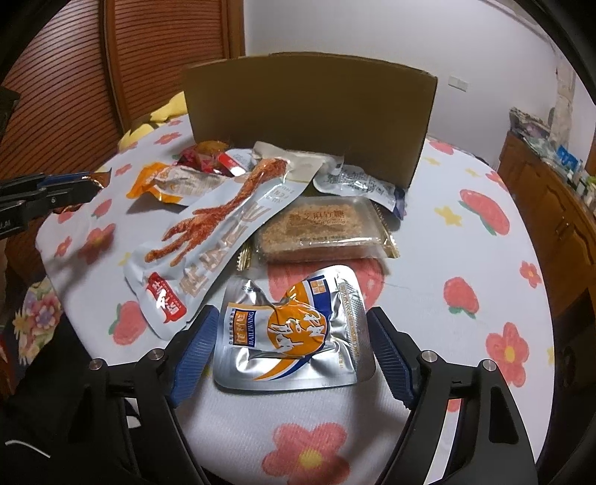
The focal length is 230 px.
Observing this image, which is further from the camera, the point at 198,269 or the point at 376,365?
the point at 198,269

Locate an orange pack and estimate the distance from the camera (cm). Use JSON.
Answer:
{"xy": [168, 179], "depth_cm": 19.6}

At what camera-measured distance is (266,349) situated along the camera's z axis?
0.105m

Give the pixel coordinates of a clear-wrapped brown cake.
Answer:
[320, 228]

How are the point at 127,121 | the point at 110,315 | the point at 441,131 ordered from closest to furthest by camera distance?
the point at 110,315, the point at 127,121, the point at 441,131

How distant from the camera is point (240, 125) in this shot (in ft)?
0.807

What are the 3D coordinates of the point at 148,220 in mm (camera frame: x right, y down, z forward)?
(-140, -26, 190)

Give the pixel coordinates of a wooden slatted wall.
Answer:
[75,75]

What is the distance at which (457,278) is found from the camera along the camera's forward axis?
14.2cm

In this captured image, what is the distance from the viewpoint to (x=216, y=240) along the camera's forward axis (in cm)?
14.4

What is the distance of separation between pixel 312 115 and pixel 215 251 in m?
0.160

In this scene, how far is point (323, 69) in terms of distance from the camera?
0.157 metres

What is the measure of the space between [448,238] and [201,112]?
12.74 inches

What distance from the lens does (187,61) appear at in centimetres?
72.5

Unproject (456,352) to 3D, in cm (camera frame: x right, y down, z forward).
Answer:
(10.4, 6.7, 10.6)

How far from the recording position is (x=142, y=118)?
528 mm

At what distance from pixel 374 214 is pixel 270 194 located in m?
0.076

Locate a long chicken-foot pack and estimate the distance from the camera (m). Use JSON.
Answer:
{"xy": [212, 231], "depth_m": 0.145}

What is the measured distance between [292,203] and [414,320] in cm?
11.7

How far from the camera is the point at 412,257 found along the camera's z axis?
15.6 centimetres

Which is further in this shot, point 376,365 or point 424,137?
point 424,137
